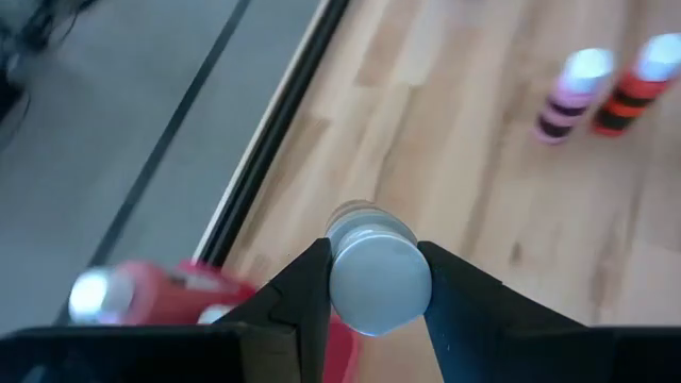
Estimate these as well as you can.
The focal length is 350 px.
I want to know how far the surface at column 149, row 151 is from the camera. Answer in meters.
1.607 meters
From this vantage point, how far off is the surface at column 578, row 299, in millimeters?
289 millimeters
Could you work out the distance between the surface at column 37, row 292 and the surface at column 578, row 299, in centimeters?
197.4 centimeters
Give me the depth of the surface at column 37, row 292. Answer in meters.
1.487 meters
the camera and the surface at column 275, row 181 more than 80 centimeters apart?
No
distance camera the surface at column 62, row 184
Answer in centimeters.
167.2 centimeters
